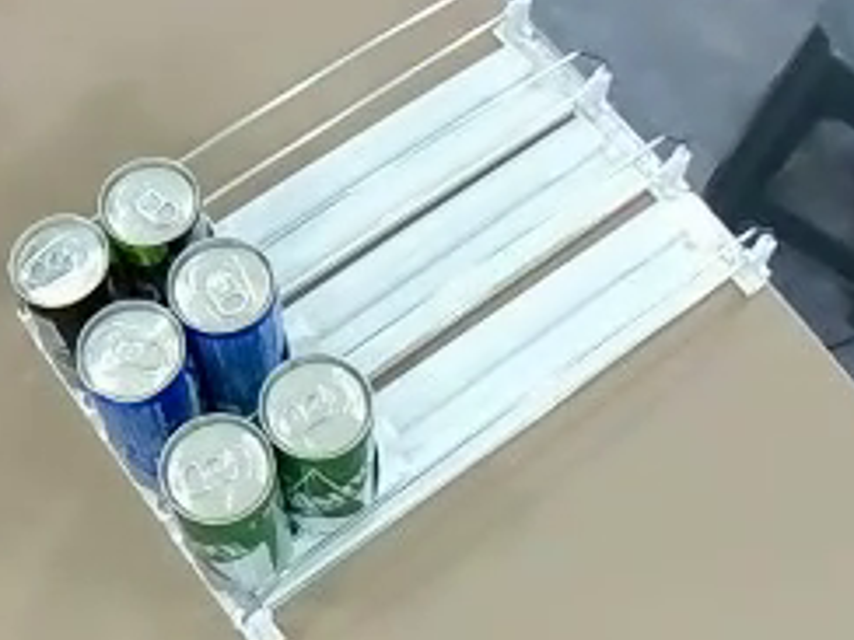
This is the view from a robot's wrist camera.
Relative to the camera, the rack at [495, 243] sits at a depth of 749mm.
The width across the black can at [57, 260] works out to 48mm.
